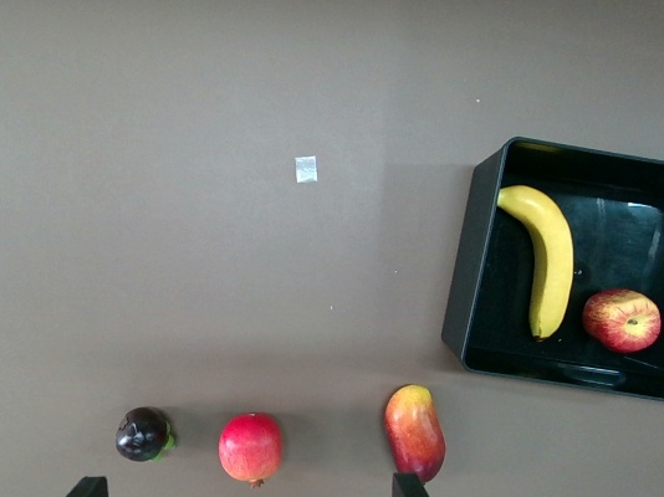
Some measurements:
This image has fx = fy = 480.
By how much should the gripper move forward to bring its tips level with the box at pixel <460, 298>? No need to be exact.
38 centimetres.

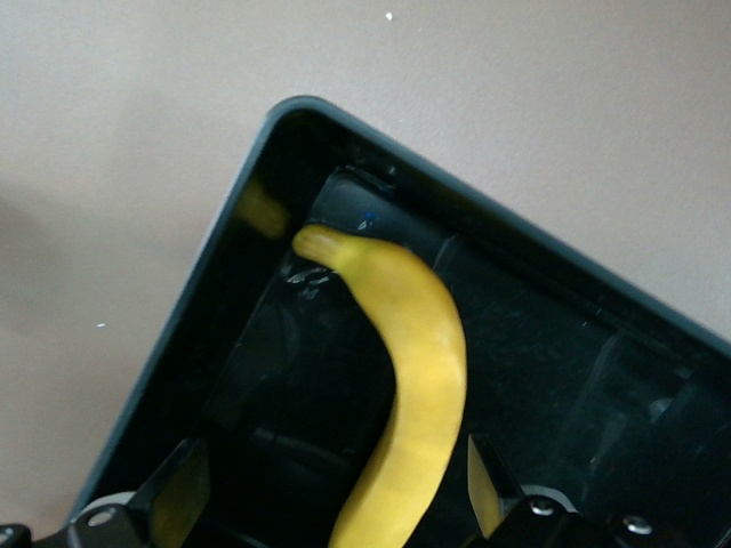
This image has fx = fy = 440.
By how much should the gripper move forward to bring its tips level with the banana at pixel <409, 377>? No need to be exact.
4 centimetres.

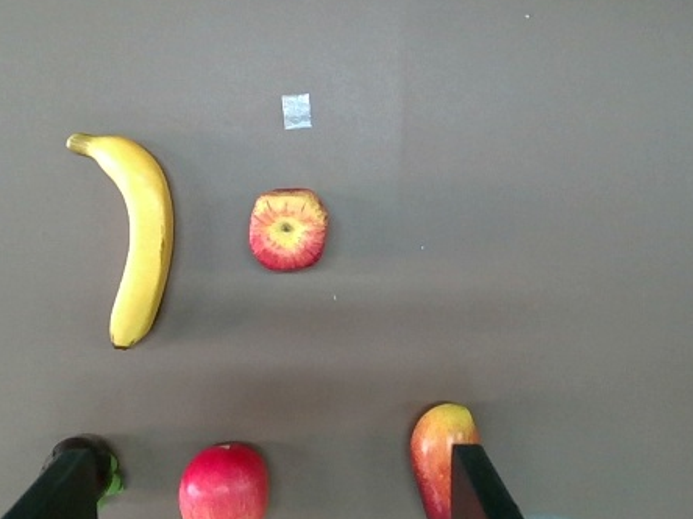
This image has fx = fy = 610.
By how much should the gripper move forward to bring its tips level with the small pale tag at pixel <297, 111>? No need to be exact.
38 centimetres.

